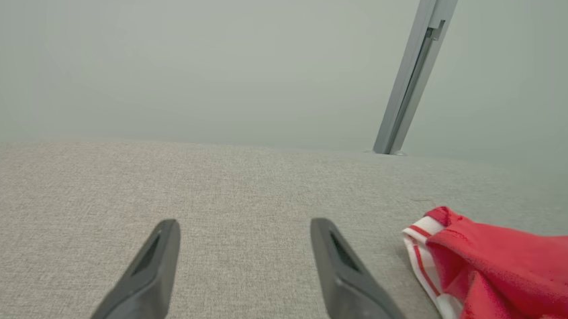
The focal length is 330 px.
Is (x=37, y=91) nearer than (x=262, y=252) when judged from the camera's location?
No

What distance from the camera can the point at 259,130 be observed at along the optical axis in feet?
2.34

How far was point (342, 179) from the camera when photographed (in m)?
0.35

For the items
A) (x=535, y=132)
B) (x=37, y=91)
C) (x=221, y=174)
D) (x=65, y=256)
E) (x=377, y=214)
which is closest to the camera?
(x=65, y=256)

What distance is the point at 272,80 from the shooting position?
670mm

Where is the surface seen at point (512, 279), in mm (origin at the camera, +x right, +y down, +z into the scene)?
(116, 61, 168)

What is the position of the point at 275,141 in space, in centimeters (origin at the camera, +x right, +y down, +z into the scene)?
(-2.1, -4.0, 73.0)

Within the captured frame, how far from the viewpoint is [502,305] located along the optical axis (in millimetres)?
160

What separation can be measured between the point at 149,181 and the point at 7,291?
14.7 centimetres

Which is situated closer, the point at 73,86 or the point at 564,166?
the point at 73,86

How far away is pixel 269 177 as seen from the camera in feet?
1.10

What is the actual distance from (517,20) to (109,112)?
0.81 meters

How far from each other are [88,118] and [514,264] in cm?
73.7

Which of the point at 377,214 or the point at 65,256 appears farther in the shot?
the point at 377,214

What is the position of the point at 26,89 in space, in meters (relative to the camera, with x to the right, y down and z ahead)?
(-0.518, -0.145, 0.625)

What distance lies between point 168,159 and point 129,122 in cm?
38.8

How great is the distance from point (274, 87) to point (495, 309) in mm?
577

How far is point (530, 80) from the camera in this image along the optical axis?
0.73 metres

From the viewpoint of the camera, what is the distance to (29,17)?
1.875 ft

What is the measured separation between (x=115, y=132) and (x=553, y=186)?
0.74 meters

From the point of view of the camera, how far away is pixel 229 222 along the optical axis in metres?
0.26

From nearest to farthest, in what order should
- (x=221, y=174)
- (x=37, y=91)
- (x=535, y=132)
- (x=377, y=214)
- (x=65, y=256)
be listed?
(x=65, y=256) → (x=377, y=214) → (x=221, y=174) → (x=37, y=91) → (x=535, y=132)

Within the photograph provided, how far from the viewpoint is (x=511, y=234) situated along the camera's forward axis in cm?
21.0
